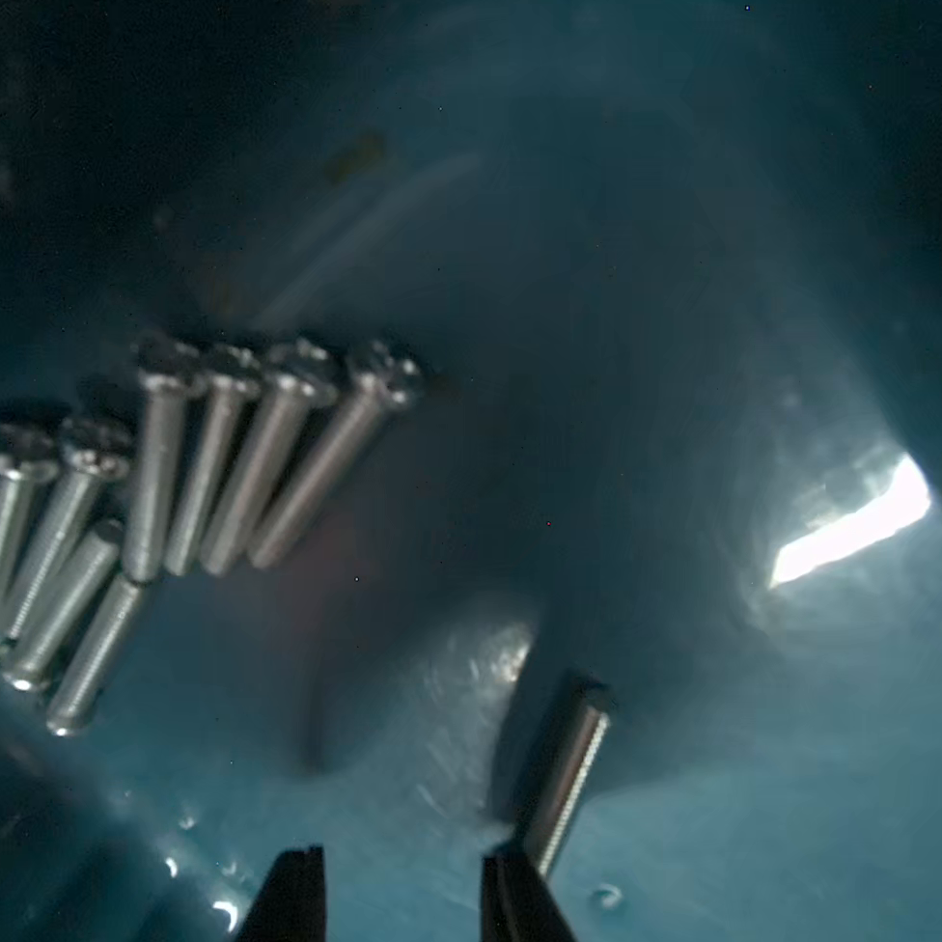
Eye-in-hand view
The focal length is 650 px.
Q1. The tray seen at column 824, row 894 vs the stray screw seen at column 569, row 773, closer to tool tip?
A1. The stray screw

